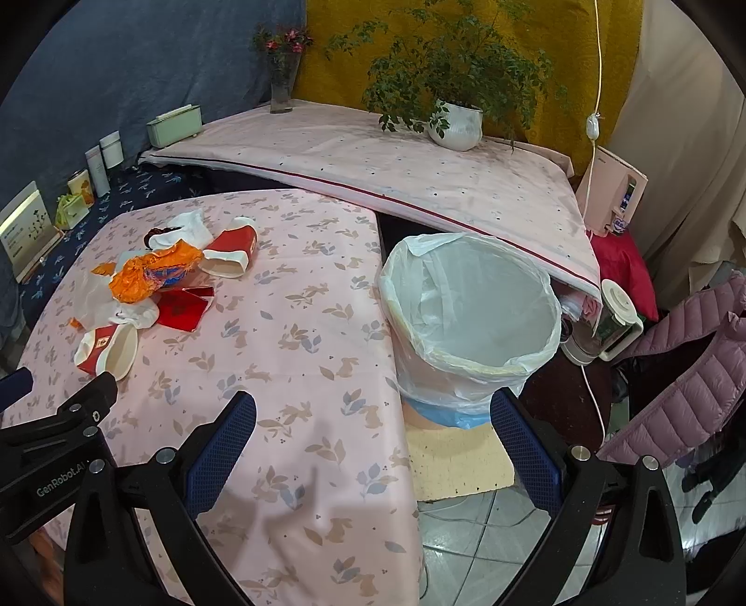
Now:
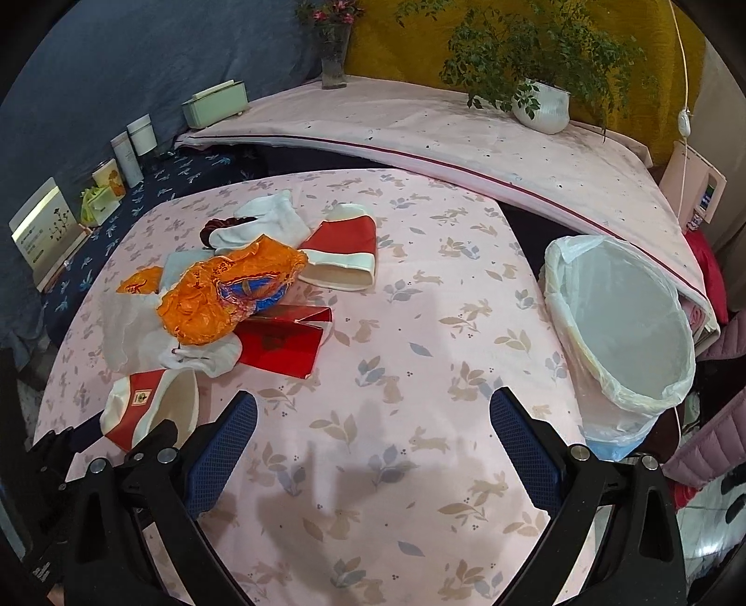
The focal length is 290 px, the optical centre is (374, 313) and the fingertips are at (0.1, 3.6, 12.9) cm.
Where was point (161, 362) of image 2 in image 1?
[110, 321]
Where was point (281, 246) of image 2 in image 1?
[190, 247]
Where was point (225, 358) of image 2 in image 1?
[147, 318]
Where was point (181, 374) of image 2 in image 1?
[126, 328]
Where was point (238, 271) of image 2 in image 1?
[162, 263]
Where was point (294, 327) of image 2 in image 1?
[192, 300]
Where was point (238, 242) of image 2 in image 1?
[166, 244]
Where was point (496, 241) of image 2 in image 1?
[353, 241]
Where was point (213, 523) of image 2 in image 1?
[124, 427]
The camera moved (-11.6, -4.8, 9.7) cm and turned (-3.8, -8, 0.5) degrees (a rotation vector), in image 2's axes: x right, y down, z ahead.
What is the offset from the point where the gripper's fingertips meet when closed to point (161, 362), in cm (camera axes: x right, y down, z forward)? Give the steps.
In image 1: (110, 321)
Lens distortion: too large to triangulate
Depth ≈ 20.6 cm
Right of the camera ≈ -19.3 cm
Down from the camera ≈ 4.5 cm
From the fingertips = (right, down, depth) - fingertips = (-19.3, 4.5, 20.6) - (0.1, 3.6, 12.9) = (-19.4, 0.9, 7.7) cm
Would closing now pinch that exact spot? no
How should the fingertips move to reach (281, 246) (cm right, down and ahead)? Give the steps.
In image 1: (190, 247)
Lens distortion: too large to triangulate
Depth ≈ 24.9 cm
Right of the camera ≈ -8.5 cm
Down from the camera ≈ -6.1 cm
From the fingertips = (right, down, depth) - fingertips = (-8.5, -6.1, 24.9) - (0.1, 3.6, 12.9) = (-8.6, -9.7, 12.0) cm
Would closing now pinch that exact spot? no
